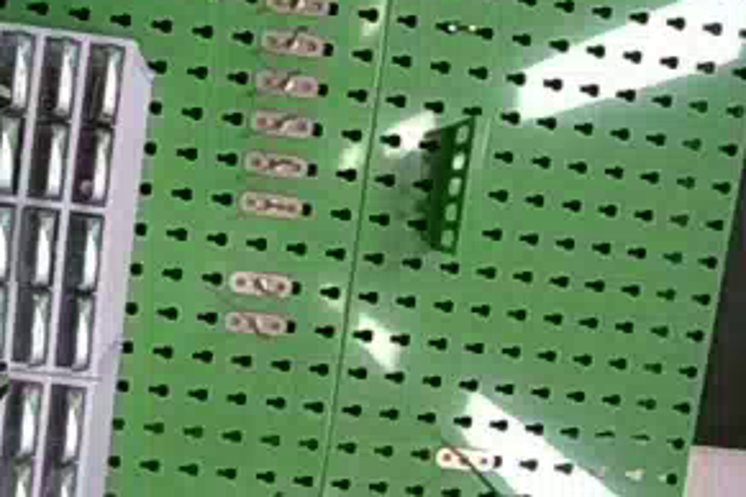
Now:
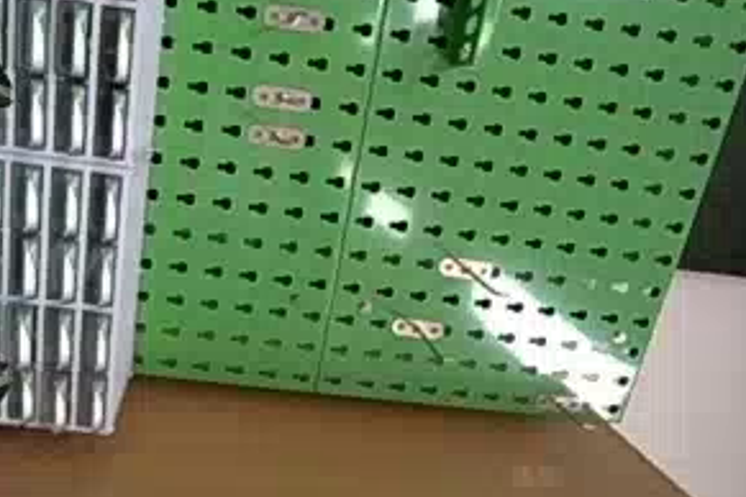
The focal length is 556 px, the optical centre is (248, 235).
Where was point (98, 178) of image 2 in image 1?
[60, 390]
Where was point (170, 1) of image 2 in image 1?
[144, 189]
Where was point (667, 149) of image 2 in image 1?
[661, 327]
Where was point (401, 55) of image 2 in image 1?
[381, 238]
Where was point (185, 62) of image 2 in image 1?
[159, 249]
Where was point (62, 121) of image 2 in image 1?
[22, 329]
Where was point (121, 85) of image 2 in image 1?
[87, 292]
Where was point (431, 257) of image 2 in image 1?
[427, 447]
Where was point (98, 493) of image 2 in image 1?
out of view
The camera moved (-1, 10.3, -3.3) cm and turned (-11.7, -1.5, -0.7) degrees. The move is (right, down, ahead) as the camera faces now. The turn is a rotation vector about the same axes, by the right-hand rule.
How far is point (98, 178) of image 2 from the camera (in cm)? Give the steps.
Match in image 1: (60, 390)
Lens distortion: small
Without the rotation = (60, 390) rotated by (11.7, 1.5, 0.7) degrees = (81, 270)
Disparity in y = 270 − 178 = 92 px
Pixels from centre = 270 − 235 = 35 px
Depth = (focal length × move down − pixels from centre × move ahead) / disparity = (556 × 10.3 − 35 × (-3.3)) / 92 = (5726.8 − (-115.5)) / 92 = 5842.3 / 92 = 63.5 cm
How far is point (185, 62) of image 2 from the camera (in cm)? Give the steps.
Match in image 1: (159, 249)
Lens distortion: small
Without the rotation = (159, 249) rotated by (11.7, 1.5, 0.7) degrees = (173, 134)
Disparity in y = 134 − 62 = 72 px
Pixels from centre = 134 − 235 = -101 px
Depth = (focal length × move down − pixels from centre × move ahead) / disparity = (556 × 10.3 − (-101) × (-3.3)) / 72 = (5726.8 − 333.3) / 72 = 5393.5 / 72 = 74.9 cm
